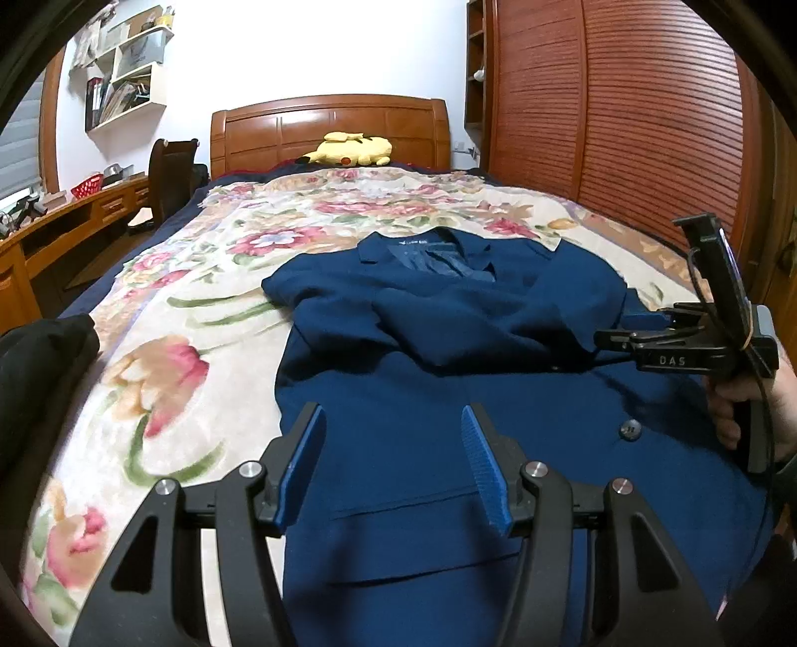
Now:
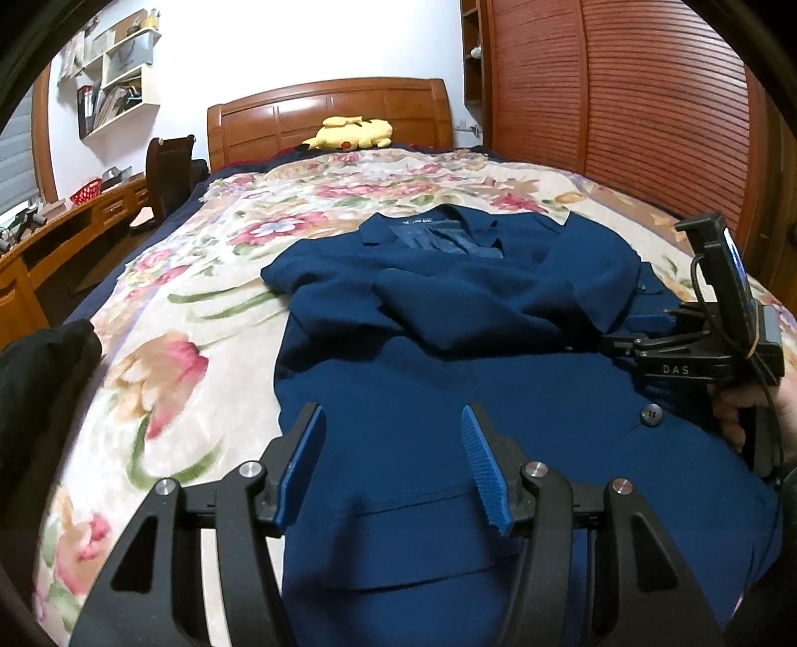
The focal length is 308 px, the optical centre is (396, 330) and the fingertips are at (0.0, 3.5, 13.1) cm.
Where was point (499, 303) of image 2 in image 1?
[490, 324]
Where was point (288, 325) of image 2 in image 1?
[290, 336]
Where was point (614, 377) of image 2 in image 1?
[603, 393]
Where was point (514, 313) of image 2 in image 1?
[504, 334]
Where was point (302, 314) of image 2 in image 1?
[304, 327]
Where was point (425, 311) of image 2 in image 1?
[421, 329]
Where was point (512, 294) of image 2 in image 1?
[502, 315]
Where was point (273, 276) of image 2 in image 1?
[275, 289]
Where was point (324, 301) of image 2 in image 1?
[325, 316]
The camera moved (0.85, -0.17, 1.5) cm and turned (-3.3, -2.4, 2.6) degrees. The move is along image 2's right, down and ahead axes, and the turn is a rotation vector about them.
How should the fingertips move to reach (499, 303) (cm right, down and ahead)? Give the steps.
Match in image 1: (490, 324)
Lens distortion: small
With the camera's turn undone = (490, 324) rotated by (3.3, 2.4, -2.6) degrees = (504, 301)
Parallax in x = 504 − 499 = 5 px, too small to triangulate
Estimated depth ≈ 20.4 cm
Right of the camera ≈ 7.2 cm
Down from the camera ≈ -1.9 cm
Offset = (right, down, depth) − fingertips = (7.2, -1.9, 20.4) − (0.0, 3.5, 13.1) = (7.2, -5.4, 7.3) cm
If I closed now, would that point be between the fingertips? no
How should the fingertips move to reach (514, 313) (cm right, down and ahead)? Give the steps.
Match in image 1: (504, 334)
Lens distortion: small
With the camera's turn undone = (504, 334) rotated by (3.3, 2.4, -2.6) degrees = (519, 311)
Parallax in x = 519 − 514 = 5 px, too small to triangulate
Estimated depth ≈ 20.5 cm
Right of the camera ≈ 8.3 cm
Down from the camera ≈ -1.2 cm
Offset = (right, down, depth) − fingertips = (8.3, -1.2, 20.5) − (0.0, 3.5, 13.1) = (8.3, -4.7, 7.4) cm
If I closed now, would that point be between the fingertips? no
